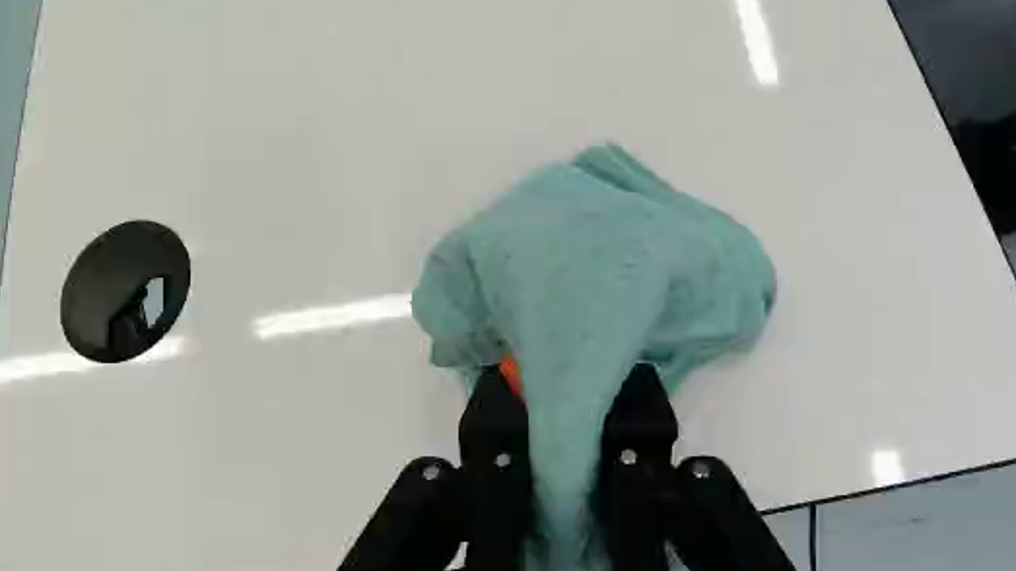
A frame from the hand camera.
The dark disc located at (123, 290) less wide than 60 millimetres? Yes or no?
no
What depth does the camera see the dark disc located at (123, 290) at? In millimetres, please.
roughly 275 millimetres
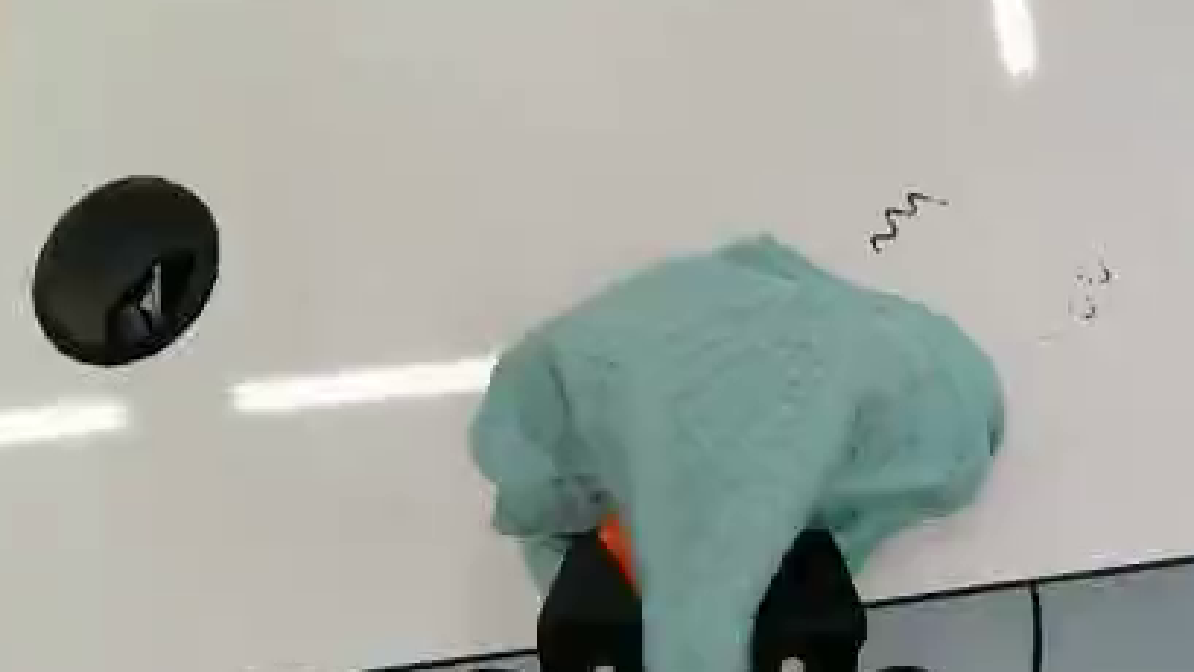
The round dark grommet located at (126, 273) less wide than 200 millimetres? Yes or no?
yes
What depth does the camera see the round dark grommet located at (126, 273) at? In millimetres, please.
roughly 298 millimetres
